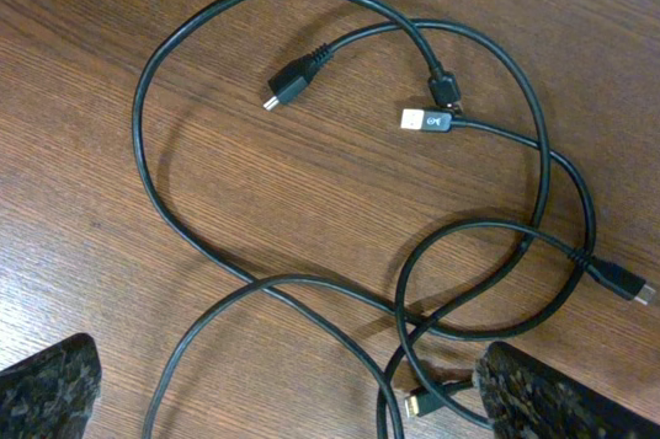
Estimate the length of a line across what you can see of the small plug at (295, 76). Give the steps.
Actual span ≈ 1.8 cm
Edge pixels: (286, 65), (305, 88)
Span in pixels = √((305 - 286)² + (88 - 65)²) = 30 px
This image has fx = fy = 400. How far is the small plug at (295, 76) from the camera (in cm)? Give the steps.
Distance from the camera = focal length × actual span / span in pixels = 400 × 1.8 / 30 = 24.0 cm
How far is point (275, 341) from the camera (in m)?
0.249
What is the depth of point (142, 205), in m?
0.250
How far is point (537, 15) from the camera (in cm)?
27.0
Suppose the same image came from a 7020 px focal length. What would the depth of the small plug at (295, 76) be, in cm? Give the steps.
Distance from the camera = focal length × actual span / span in pixels = 7020 × 1.8 / 30 = 421.2 cm
